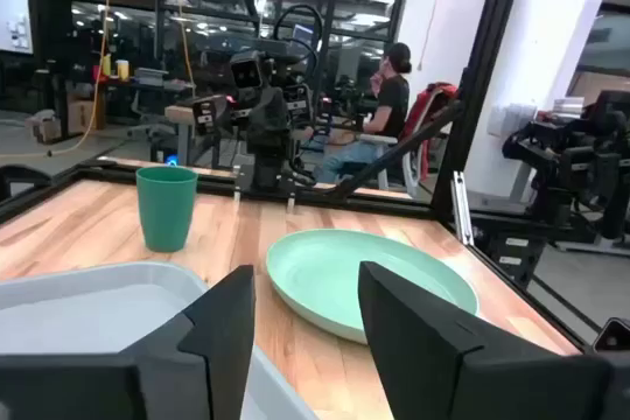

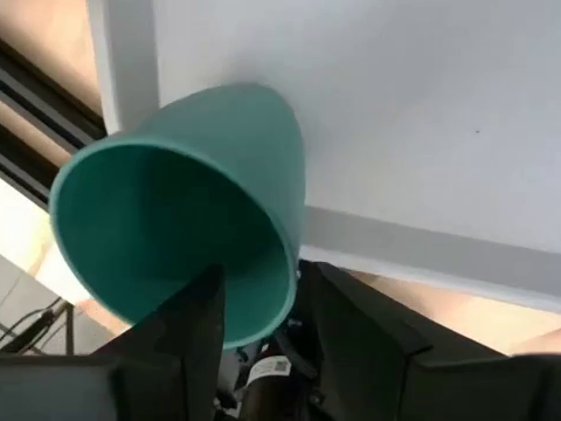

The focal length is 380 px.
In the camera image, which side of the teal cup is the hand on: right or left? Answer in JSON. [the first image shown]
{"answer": "right"}

